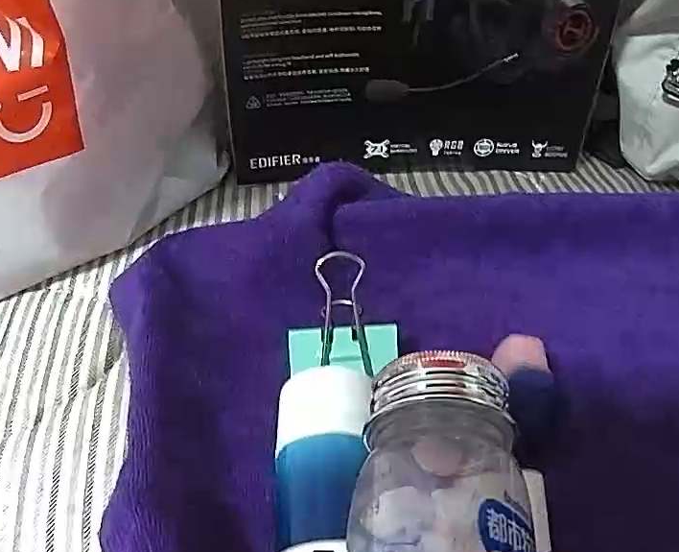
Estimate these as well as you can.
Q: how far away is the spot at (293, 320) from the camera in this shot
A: 248mm.
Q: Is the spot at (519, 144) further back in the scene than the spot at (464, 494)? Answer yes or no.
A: Yes.
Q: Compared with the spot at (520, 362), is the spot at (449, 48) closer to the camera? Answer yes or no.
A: No.
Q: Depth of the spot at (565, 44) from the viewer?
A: 296mm.
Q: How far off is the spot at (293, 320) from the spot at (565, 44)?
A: 211mm.
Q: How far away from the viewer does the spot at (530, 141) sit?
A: 340mm.
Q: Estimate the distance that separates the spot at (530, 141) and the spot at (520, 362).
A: 195mm.
